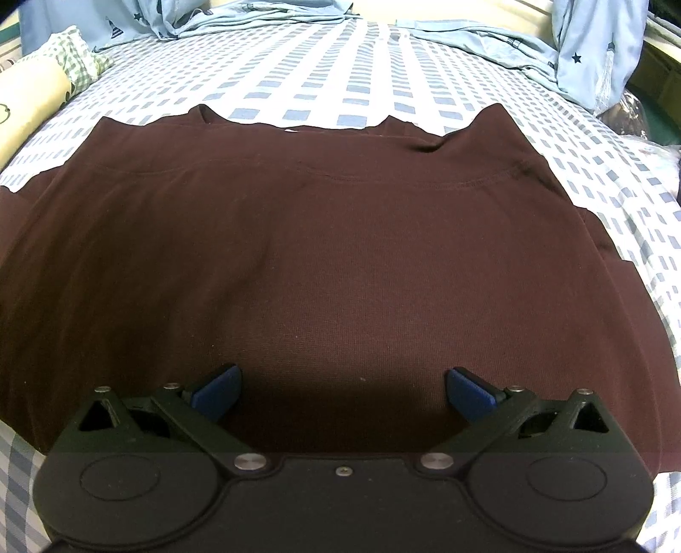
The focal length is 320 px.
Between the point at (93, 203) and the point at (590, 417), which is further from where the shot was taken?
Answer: the point at (93, 203)
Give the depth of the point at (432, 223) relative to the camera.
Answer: 22.2 centimetres
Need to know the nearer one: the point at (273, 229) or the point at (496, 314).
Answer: the point at (496, 314)
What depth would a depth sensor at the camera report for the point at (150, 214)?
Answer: 21.0 centimetres
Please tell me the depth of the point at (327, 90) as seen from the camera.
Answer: 36.0 centimetres
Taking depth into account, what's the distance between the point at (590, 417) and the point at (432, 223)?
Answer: 17.8 centimetres
